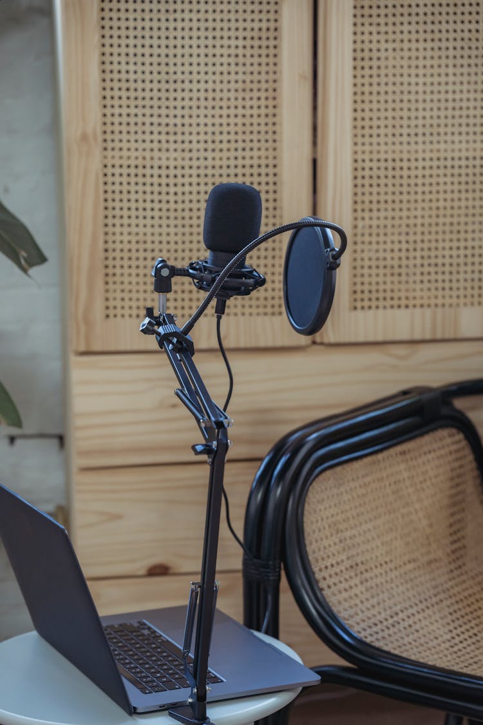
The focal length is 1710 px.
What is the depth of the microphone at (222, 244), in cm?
215.7
